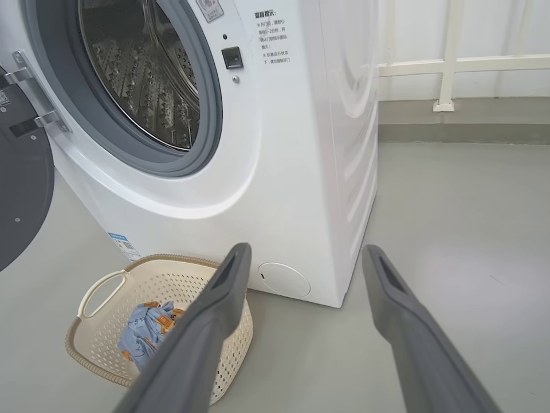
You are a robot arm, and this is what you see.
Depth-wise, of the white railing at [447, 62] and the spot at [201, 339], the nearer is the spot at [201, 339].
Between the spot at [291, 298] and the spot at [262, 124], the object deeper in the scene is the spot at [291, 298].
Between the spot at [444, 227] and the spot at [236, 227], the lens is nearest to the spot at [236, 227].
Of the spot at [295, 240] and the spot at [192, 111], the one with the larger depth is the spot at [192, 111].
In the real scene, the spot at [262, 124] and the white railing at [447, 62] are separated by 898 mm, point to point.
